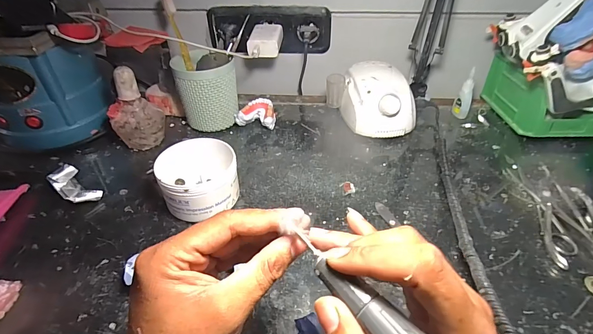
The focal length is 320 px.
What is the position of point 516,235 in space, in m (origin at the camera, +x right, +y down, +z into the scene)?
(0.247, 0.078, 0.365)

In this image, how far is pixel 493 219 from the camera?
385mm

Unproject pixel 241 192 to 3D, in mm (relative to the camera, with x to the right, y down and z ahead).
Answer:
(-72, 34, 426)

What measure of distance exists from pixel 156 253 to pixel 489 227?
14.19 inches

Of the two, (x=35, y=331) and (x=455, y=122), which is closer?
(x=35, y=331)

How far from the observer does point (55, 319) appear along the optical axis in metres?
0.29

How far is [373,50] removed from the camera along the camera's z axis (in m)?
0.61

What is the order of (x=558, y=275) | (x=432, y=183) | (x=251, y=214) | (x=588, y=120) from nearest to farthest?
(x=251, y=214)
(x=558, y=275)
(x=432, y=183)
(x=588, y=120)

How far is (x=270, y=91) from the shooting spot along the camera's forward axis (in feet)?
2.17

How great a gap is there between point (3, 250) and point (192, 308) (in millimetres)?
331

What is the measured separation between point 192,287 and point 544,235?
37.6cm

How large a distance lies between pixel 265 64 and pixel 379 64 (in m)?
0.22

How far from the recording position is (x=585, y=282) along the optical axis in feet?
1.05

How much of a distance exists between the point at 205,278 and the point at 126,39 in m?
0.41

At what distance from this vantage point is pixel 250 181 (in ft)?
1.45

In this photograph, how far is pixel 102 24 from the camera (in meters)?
0.51

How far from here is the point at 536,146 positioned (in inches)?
19.74

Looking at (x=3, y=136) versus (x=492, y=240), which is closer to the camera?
(x=492, y=240)

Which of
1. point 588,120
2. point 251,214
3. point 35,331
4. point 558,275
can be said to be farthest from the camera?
point 588,120

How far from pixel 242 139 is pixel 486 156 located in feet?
1.23

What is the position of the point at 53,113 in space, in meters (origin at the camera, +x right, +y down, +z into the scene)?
(-0.352, -0.078, 0.470)

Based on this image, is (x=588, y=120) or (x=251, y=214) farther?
(x=588, y=120)

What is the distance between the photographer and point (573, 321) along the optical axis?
0.957 feet
